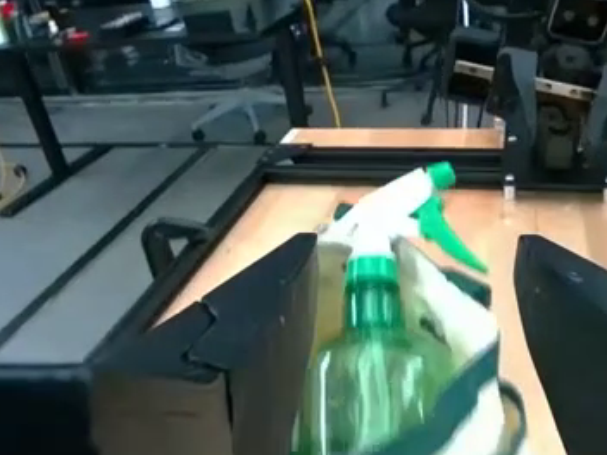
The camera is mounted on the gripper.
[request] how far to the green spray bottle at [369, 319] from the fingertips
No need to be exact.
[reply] 18 centimeters
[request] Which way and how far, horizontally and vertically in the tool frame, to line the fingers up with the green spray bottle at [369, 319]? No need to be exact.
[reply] left by 1 centimeter, down by 12 centimeters
